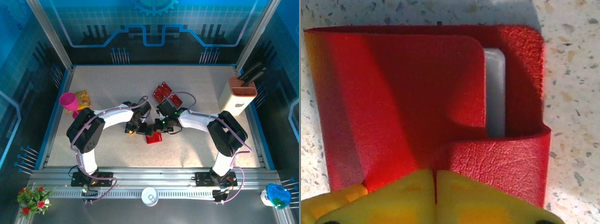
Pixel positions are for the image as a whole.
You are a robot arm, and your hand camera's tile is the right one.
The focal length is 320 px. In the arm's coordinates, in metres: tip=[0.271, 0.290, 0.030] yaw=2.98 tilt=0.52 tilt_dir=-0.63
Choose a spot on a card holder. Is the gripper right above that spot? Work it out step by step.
Card holder: pixel (416, 99)
Where the gripper would land: (463, 156)
Error right in the picture ≈ -0.011 m
Error up in the picture ≈ 0.024 m
Picture right, in the arm's axes = (cos(yaw), sin(yaw)) = (cos(2.98), sin(2.98)) = (-0.987, 0.161)
Picture up, in the arm's axes = (-sin(yaw), cos(yaw)) = (-0.161, -0.987)
Move = error right * picture right + error up * picture up = -0.011 * (-0.987, 0.161) + 0.024 * (-0.161, -0.987) = (0.007, -0.025) m
Goal = tip + move = (0.271, 0.290) + (0.007, -0.025) = (0.278, 0.265) m
Distance to move = sqrt(0.007^2 + (-0.025)^2) = 0.026 m
Lined up (within 0.02 m)? 0.026 >= 0.02, so no
